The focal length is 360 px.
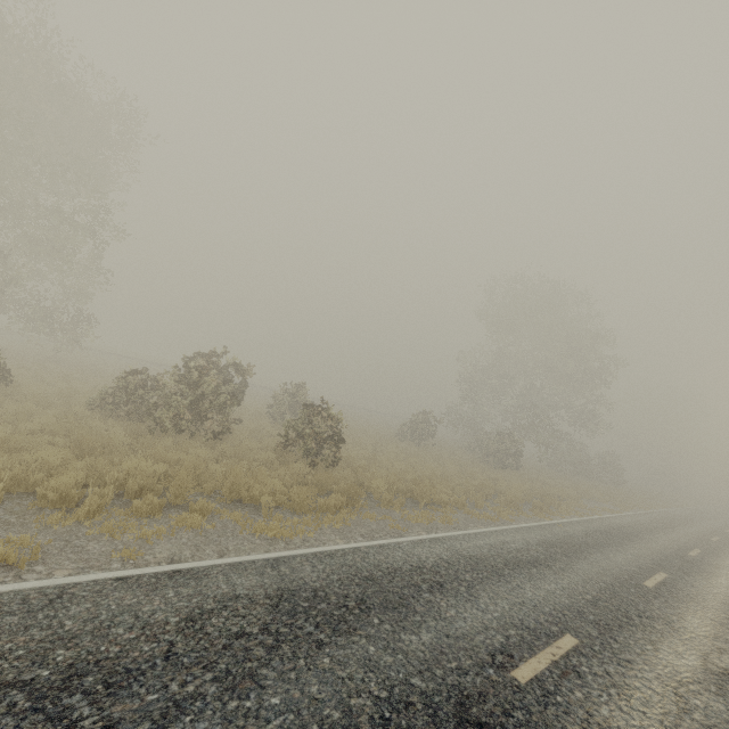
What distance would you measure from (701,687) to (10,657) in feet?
28.2

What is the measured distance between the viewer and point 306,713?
332 cm

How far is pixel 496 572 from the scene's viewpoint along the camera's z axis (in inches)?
302

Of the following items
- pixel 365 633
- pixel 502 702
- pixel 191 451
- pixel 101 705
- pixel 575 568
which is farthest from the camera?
pixel 191 451

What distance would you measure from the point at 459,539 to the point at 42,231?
2489cm

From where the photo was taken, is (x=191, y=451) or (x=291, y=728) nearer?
(x=291, y=728)

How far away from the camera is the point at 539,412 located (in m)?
32.2

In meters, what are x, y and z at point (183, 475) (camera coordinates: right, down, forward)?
(-3.81, 2.34, 7.69)

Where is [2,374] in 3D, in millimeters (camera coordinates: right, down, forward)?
(-12387, 332, 12484)

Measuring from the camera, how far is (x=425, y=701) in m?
3.79

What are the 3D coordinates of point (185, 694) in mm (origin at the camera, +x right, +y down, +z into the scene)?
(-1584, 2912, 3219)

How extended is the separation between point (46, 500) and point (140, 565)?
2539 mm

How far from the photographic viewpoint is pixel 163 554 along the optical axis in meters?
5.74

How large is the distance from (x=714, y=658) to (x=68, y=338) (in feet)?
103

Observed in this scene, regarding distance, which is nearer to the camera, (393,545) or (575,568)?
(393,545)

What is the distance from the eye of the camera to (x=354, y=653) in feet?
13.9

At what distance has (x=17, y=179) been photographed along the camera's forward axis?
20.1 metres

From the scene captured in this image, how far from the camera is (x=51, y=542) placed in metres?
5.32

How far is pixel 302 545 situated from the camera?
23.6 ft

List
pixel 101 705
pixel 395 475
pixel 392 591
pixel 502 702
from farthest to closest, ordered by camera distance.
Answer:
pixel 395 475 > pixel 392 591 > pixel 502 702 > pixel 101 705

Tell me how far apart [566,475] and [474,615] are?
31.1 metres

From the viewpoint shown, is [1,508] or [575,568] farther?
[575,568]
